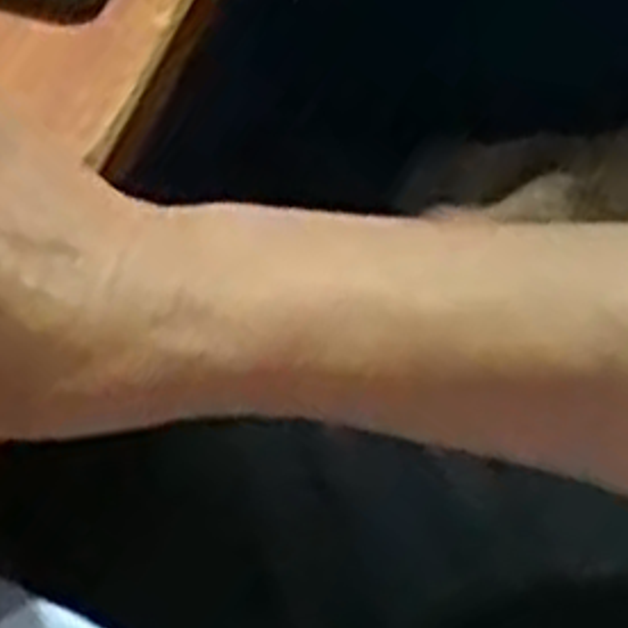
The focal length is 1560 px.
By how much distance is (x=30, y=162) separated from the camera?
36.8 centimetres

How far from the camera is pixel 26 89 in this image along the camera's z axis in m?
0.446

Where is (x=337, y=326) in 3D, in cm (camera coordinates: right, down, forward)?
(0.5, 0.3, 36.7)

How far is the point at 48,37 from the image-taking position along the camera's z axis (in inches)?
17.98

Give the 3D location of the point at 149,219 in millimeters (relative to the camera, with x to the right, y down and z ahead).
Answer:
(-40, -23, 373)

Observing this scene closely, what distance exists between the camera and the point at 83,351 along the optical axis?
1.151 ft

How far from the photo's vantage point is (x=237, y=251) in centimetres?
37.5

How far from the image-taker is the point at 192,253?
37.0 centimetres

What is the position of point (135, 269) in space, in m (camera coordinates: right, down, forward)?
(-0.042, -0.010, 0.362)

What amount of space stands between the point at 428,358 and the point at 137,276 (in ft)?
0.230

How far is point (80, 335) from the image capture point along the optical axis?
34.9 centimetres

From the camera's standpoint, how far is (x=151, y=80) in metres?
0.455

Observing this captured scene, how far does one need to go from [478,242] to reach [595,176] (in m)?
0.734

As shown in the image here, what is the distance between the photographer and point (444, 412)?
377 mm
